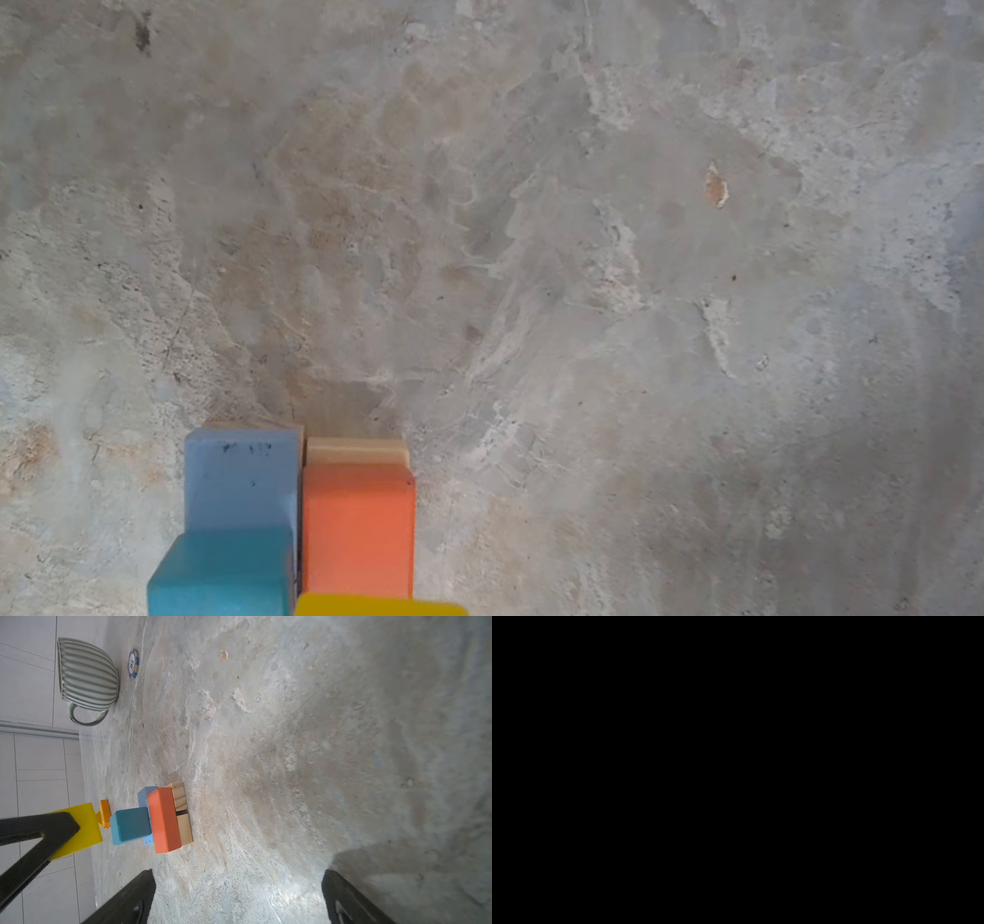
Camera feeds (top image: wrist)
Input: How far is the pale blue block near column 240, row 480 located from the point at column 428, row 204 (centimeters)?
Output: Around 9.3 centimeters.
Input: How far is the point at column 442, row 337 located from the point at column 413, row 363 (centimeters)?
Output: Around 1.2 centimeters.
Input: How far is the point at column 630, row 116 located from the point at column 553, row 537 (centimeters)?
Output: Around 12.5 centimeters.
